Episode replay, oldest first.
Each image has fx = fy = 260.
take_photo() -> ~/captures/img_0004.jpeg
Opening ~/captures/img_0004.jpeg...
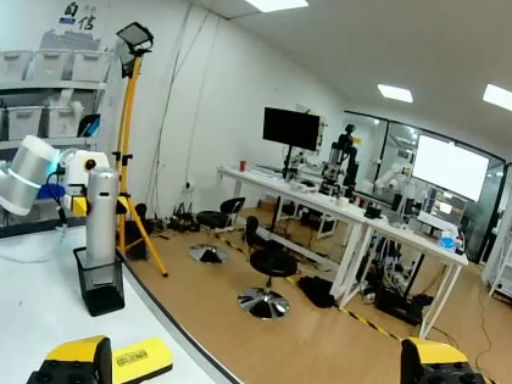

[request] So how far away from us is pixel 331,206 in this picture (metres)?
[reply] 1.87 m
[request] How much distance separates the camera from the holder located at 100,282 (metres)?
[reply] 0.35 m
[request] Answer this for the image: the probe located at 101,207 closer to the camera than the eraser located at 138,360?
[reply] nope
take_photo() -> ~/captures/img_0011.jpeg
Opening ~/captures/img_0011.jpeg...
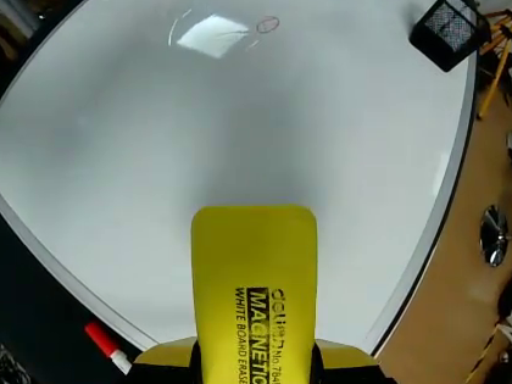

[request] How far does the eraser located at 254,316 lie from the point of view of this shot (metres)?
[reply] 0.09 m
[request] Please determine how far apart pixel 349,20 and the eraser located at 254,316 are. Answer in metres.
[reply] 0.35 m
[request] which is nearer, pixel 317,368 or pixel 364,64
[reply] pixel 317,368
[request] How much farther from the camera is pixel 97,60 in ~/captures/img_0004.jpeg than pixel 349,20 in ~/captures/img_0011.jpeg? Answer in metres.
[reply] 1.15 m
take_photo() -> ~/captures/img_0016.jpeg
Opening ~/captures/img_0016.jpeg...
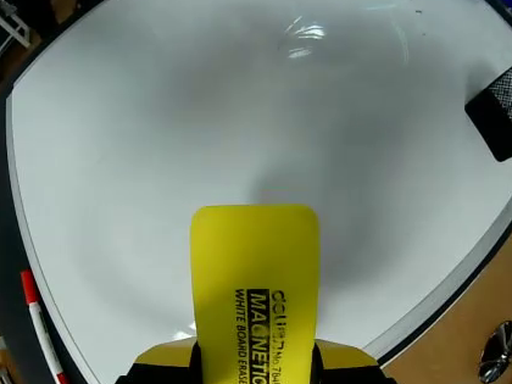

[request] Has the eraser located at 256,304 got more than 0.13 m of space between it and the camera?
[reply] nope
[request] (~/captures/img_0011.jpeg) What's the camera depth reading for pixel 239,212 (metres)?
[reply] 0.10 m
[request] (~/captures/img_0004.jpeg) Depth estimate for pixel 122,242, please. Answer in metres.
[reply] 1.81 m
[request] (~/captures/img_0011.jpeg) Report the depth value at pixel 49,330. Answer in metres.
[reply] 0.18 m
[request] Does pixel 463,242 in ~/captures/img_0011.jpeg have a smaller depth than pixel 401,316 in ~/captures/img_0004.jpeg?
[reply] yep
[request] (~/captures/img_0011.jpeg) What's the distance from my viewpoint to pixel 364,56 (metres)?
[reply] 0.25 m
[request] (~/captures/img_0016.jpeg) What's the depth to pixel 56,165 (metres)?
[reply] 0.22 m
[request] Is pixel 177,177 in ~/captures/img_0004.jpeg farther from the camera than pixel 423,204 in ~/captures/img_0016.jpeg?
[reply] yep
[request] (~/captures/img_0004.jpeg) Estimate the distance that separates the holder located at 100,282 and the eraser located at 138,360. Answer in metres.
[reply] 0.16 m
